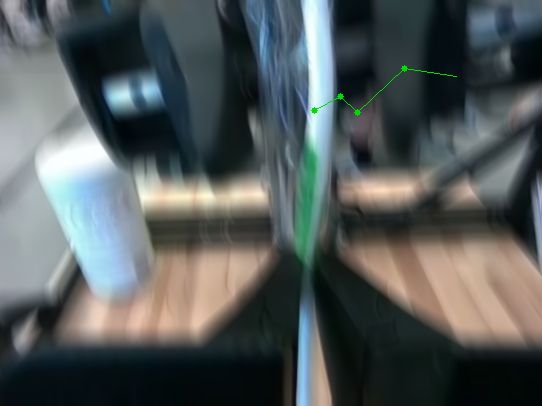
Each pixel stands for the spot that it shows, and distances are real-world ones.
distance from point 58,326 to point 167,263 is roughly 0.17 m
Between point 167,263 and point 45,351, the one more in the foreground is point 45,351.
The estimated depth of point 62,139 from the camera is 2.84 m.
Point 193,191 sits 0.76 m from the camera.
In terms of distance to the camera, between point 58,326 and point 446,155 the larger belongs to point 446,155.
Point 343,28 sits 0.14 m from the camera.
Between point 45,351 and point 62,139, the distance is 3.27 m.
